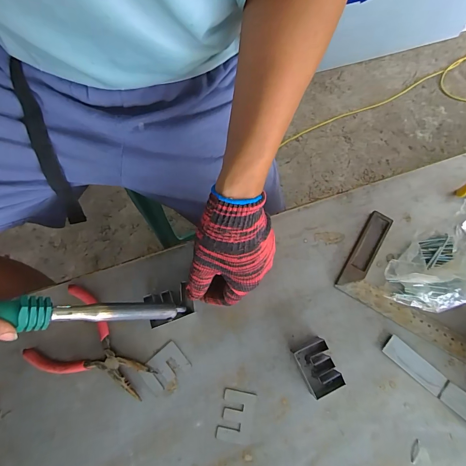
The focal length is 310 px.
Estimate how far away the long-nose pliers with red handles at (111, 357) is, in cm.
37.2
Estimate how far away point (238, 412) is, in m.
0.358
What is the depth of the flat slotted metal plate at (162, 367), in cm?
37.3
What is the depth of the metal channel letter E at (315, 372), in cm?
35.8
